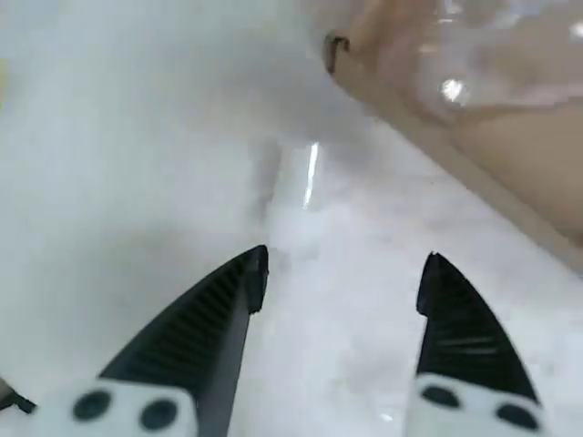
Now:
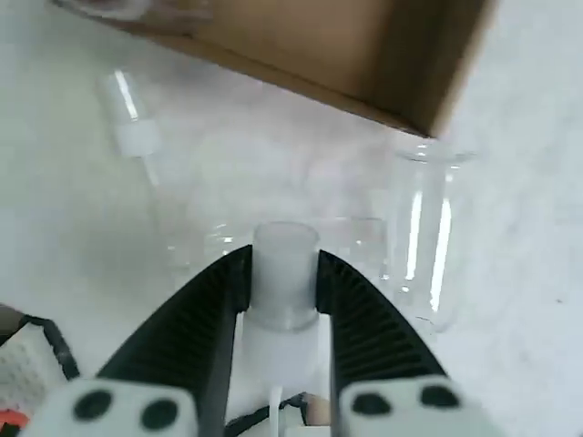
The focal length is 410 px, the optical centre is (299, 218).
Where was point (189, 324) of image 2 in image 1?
on the gripper
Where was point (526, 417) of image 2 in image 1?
out of view
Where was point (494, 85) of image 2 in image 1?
out of view
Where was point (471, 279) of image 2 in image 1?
out of view
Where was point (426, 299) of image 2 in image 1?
out of view
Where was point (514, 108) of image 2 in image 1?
out of view
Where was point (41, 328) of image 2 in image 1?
hidden
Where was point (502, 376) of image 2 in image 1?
out of view
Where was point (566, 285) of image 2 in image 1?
out of view
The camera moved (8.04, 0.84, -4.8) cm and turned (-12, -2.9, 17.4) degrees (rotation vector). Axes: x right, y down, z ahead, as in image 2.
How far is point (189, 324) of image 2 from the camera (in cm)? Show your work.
Same point in image 1: it moves with the camera, so can't triangulate
Depth ≈ 9.8 cm
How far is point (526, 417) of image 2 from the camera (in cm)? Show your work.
Same point in image 1: out of view, so can't triangulate
Depth ≈ 26.8 cm
